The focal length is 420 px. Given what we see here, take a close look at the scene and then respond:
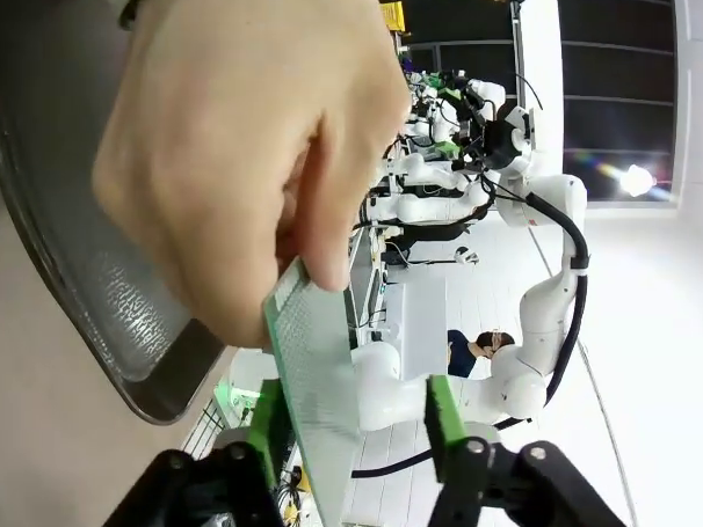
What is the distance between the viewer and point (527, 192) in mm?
702

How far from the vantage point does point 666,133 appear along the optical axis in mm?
4209

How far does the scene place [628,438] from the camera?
2.334 metres

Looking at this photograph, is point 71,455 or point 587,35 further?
point 587,35

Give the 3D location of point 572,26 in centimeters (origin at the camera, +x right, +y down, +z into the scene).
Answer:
(265.7, -289.1, 399.8)

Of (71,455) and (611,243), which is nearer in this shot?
(71,455)

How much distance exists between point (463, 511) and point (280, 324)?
0.242 feet

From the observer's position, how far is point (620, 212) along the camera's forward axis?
4562 mm

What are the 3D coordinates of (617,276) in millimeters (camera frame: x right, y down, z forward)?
(2719, 123, 3690)

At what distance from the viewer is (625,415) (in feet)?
8.173

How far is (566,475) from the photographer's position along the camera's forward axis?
0.092m

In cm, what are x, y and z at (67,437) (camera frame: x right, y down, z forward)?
(-30.0, 18.2, 34.3)

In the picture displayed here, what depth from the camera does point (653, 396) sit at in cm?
252.3

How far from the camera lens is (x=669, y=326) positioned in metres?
2.999

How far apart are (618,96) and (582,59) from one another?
665 millimetres

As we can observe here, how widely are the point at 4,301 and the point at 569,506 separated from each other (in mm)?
424

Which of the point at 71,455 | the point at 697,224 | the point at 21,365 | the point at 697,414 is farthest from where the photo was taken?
the point at 697,224

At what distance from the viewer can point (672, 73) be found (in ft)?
12.522

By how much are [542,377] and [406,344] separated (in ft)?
4.532

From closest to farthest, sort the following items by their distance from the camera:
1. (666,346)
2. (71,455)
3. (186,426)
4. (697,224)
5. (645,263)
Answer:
(71,455)
(186,426)
(666,346)
(645,263)
(697,224)

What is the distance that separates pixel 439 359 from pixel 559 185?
5.012 ft

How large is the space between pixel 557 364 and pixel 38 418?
34.26 inches
